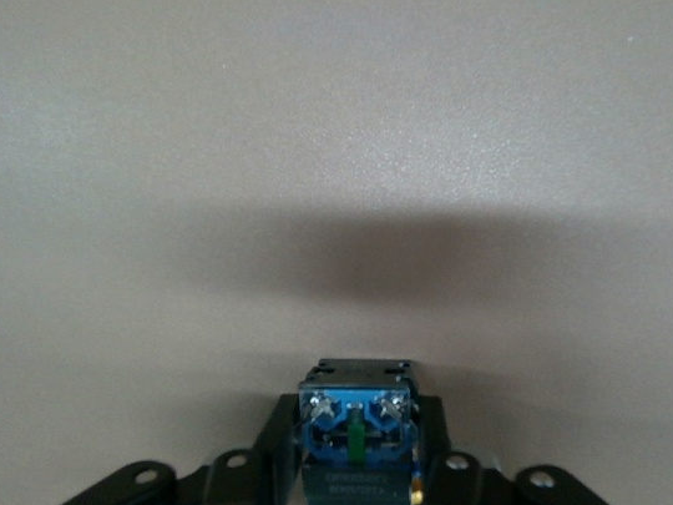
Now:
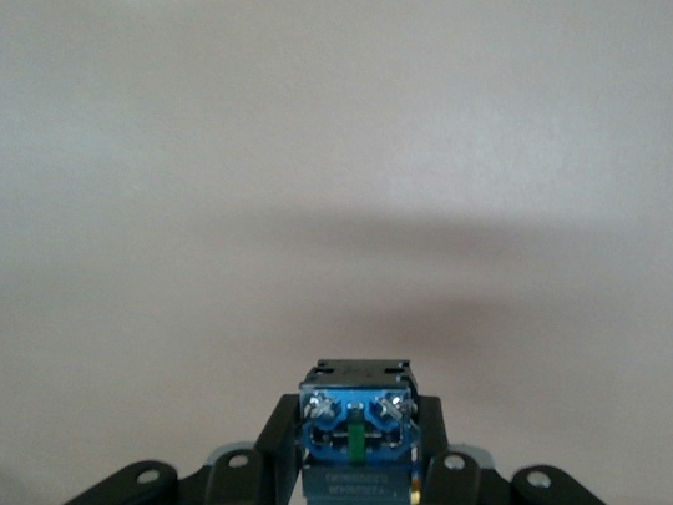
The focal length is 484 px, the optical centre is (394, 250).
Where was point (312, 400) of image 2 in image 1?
moved
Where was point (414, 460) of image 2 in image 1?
moved
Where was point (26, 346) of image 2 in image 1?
out of view
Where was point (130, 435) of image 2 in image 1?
out of view
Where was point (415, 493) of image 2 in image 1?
moved
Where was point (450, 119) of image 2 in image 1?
out of view
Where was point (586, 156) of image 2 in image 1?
[478, 65]
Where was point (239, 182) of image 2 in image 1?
out of view
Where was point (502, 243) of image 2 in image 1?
[286, 271]
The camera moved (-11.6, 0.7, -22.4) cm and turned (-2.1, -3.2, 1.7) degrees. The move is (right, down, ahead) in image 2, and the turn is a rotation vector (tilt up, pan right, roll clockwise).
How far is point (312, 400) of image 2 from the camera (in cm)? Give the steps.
Same point in image 1: it moved, so can't triangulate
Depth by eye ≈ 14.4 cm
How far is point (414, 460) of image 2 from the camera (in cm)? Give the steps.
Same point in image 1: it moved, so can't triangulate
Depth by eye ≈ 14.0 cm
